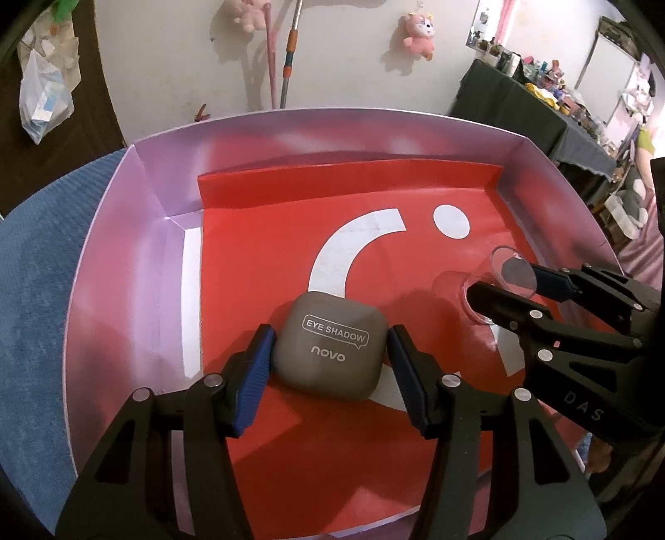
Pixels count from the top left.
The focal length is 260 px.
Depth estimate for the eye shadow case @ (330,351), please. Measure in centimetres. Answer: 10.6 cm.
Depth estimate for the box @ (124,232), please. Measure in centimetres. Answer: 10.2 cm.
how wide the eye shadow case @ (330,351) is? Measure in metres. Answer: 0.049 m.
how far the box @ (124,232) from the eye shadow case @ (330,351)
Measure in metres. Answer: 0.120 m.
